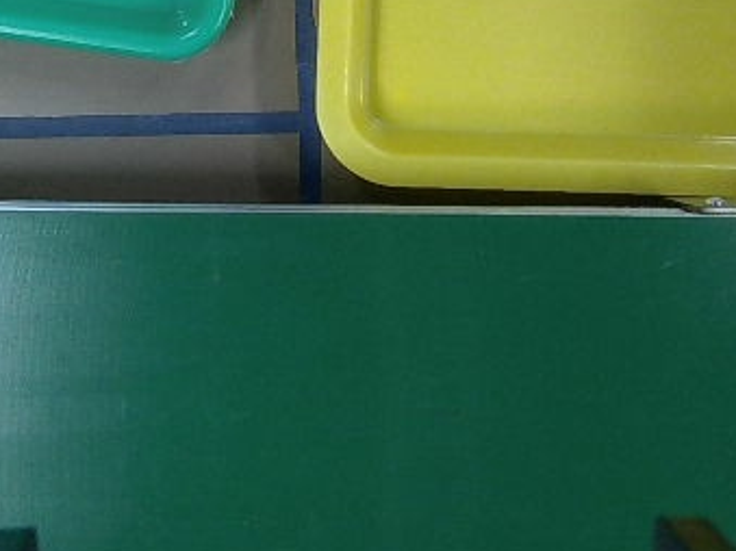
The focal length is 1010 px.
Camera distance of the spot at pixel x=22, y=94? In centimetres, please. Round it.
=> The depth is 45 centimetres.
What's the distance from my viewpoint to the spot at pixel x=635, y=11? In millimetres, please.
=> It's roughly 462 millimetres from the lens.
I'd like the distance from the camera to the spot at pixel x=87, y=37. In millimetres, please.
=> About 418 millimetres from the camera.
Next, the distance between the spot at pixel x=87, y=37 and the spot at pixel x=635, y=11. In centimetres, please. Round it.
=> I'd say 24 centimetres.
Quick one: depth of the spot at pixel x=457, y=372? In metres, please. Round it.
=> 0.42 metres from the camera.
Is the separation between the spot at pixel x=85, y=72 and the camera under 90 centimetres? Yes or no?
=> Yes.
